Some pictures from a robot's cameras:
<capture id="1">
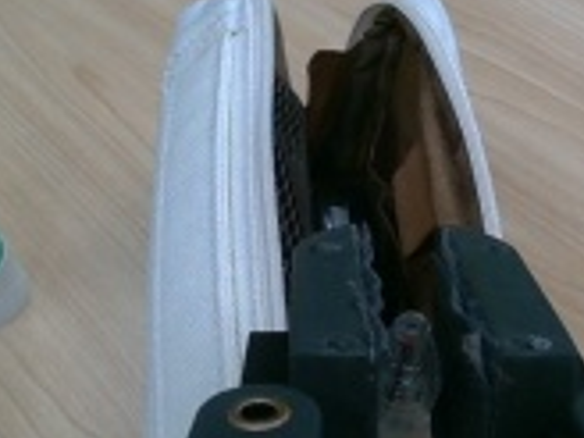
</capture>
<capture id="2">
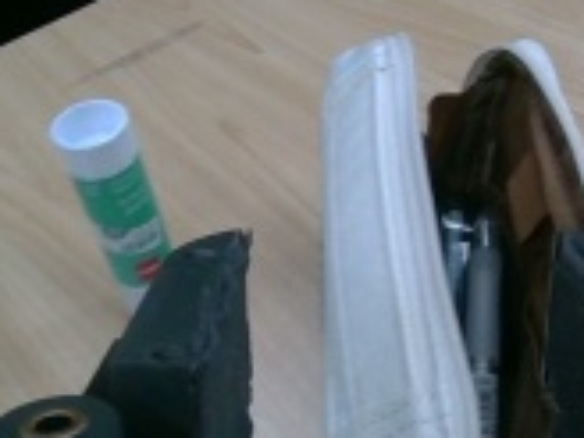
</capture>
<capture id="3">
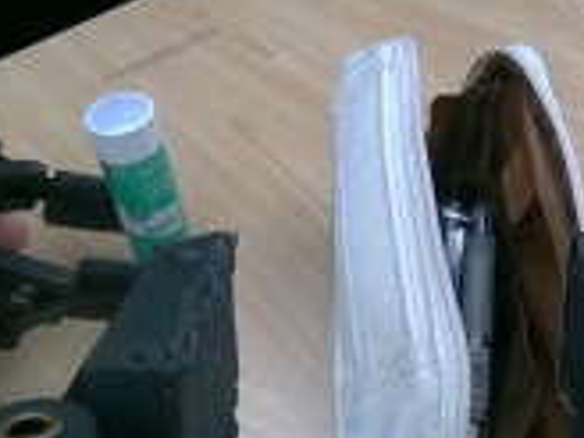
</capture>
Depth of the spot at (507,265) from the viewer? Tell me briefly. It's 0.258 m away.
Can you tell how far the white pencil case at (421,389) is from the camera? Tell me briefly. Somewhere near 0.169 m.
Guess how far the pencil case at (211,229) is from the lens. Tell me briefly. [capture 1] Estimated at 0.148 m.
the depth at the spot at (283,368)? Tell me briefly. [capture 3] Approximately 0.308 m.
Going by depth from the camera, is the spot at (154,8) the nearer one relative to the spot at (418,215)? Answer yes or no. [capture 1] no
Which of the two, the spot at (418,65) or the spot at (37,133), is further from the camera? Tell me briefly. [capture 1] The spot at (37,133) sits farther back.
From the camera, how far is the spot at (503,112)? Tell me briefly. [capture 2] Approximately 0.273 m.
